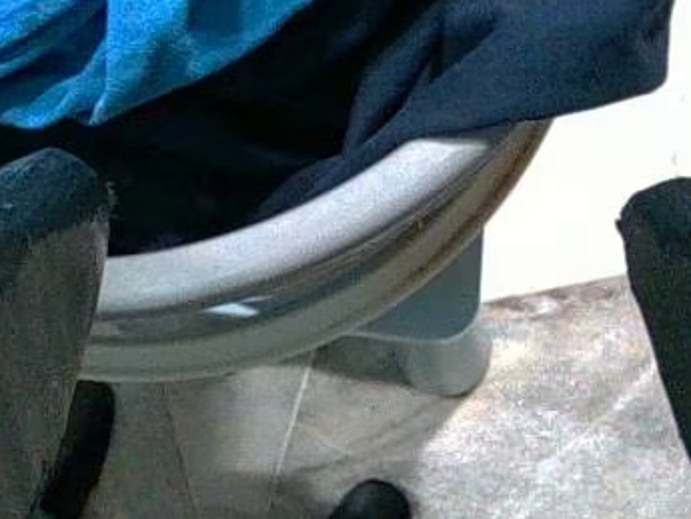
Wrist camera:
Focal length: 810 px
point (163, 257) depth value: 19 centimeters
camera range to point (541, 397): 72 centimeters
point (217, 289) observed depth: 19 centimeters
point (417, 151) camera depth: 19 centimeters
viewer distance to point (447, 77): 19 centimeters
